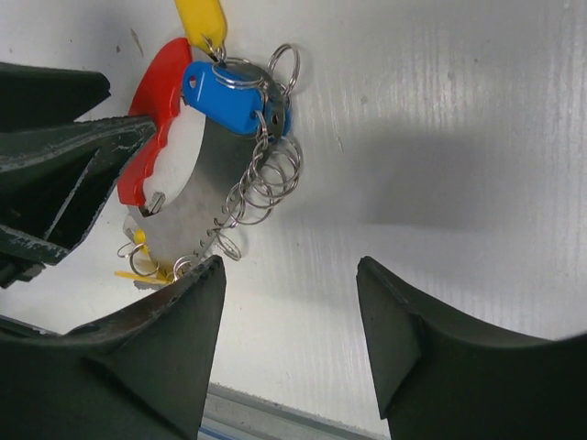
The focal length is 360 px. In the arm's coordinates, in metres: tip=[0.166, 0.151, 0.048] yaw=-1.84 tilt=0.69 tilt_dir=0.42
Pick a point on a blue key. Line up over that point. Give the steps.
Blue key: pixel (227, 105)
Spot straight below the gripper: (325, 235)
Offset right in the image ≈ -0.045 m
Offset up in the image ≈ 0.061 m
Image right, in the arm's axes = (cos(yaw), sin(yaw)) = (cos(-1.84), sin(-1.84)) = (-0.266, -0.964)
Image up, in the arm's axes = (-sin(yaw), cos(yaw)) = (0.964, -0.266)
Move = offset right · image right + offset up · image up = -0.045 · (-0.266, -0.964) + 0.061 · (0.964, -0.266) = (0.071, 0.027) m
Goal = tip + move = (0.166, 0.151) + (0.071, 0.027) = (0.237, 0.178) m
Length of the move = √(0.071² + 0.027²) = 0.076 m
Lined up already (within 0.02 m)? 0.076 ≥ 0.02, so no
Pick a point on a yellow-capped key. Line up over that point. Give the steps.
Yellow-capped key: pixel (203, 16)
Spot straight below the gripper: (325, 235)
Offset right in the image ≈ -0.063 m
Offset up in the image ≈ 0.101 m
Image right, in the arm's axes = (cos(yaw), sin(yaw)) = (cos(-1.84), sin(-1.84)) = (-0.266, -0.964)
Image up, in the arm's axes = (-sin(yaw), cos(yaw)) = (0.964, -0.266)
Move = offset right · image right + offset up · image up = -0.063 · (-0.266, -0.964) + 0.101 · (0.964, -0.266) = (0.114, 0.034) m
Goal = tip + move = (0.166, 0.151) + (0.114, 0.034) = (0.280, 0.185) m
Length of the move = √(0.114² + 0.034²) = 0.119 m
Lined up already (within 0.02 m)? 0.119 ≥ 0.02, so no
